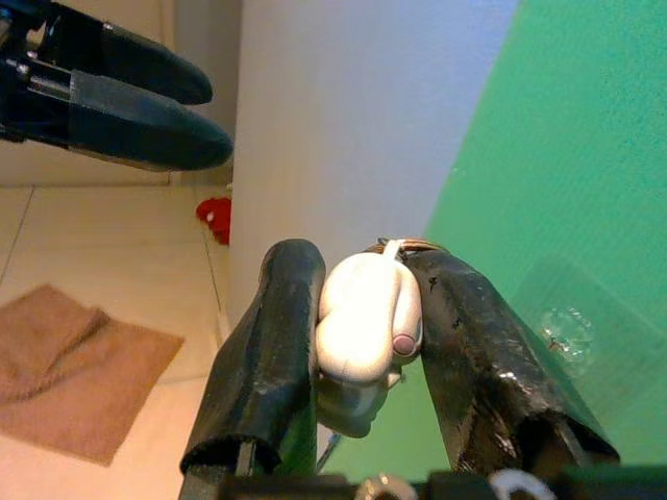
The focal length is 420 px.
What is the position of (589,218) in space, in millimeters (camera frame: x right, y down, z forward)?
(114, -12, 174)

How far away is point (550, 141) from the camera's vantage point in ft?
0.62

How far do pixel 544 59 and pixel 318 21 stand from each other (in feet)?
1.12

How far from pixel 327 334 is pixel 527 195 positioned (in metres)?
0.17

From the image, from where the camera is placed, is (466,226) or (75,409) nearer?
(466,226)

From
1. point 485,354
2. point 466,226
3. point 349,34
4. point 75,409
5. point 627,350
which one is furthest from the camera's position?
point 75,409

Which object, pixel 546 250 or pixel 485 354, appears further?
pixel 546 250

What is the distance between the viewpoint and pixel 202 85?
0.741 feet

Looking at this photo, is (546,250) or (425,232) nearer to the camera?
(546,250)

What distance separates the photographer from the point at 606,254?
0.552ft

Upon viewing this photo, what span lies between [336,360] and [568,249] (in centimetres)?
15.7

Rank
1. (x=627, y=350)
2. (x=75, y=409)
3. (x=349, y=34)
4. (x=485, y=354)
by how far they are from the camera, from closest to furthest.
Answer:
(x=485, y=354) < (x=627, y=350) < (x=349, y=34) < (x=75, y=409)

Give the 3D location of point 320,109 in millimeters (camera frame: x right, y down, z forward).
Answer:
(-7, -154, 468)

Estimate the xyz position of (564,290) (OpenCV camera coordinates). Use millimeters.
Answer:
(110, 21, 186)

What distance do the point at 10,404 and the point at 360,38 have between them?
1.00m

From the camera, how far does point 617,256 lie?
164 millimetres

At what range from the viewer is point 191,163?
0.16 m

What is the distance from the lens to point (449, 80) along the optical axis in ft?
0.87

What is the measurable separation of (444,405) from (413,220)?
0.24 meters

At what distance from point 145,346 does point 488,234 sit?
99.2 centimetres

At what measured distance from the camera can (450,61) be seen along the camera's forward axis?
26.4cm

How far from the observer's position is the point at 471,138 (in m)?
0.24

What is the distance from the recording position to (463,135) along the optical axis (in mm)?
254
